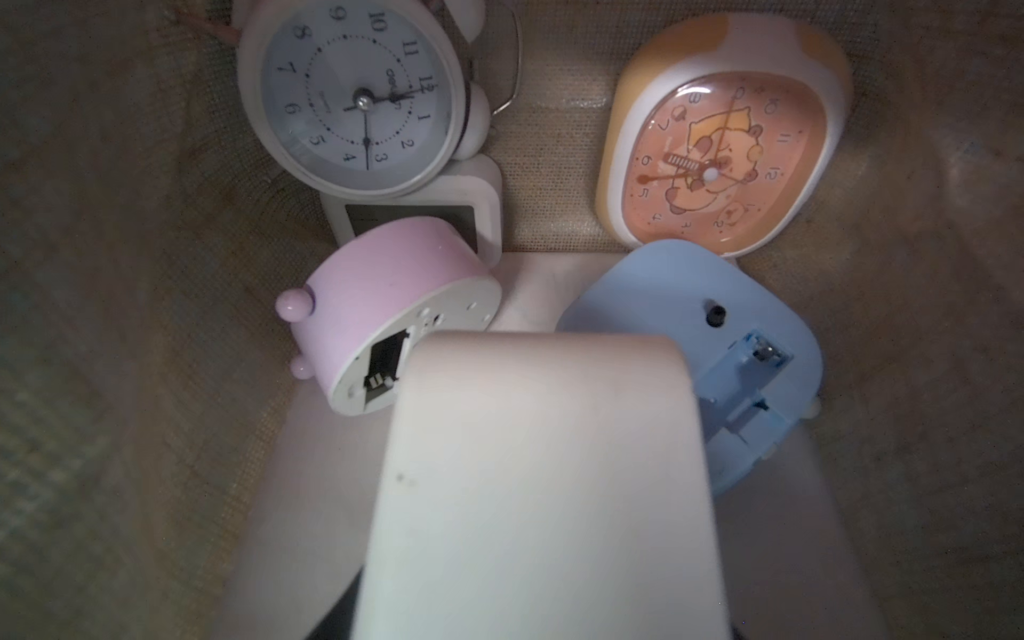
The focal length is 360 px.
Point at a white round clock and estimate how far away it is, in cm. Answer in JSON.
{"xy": [364, 108], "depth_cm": 14.0}
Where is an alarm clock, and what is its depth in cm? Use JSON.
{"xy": [734, 94], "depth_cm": 14.2}
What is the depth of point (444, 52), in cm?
13.1
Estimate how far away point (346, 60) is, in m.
0.129
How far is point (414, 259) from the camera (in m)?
0.139
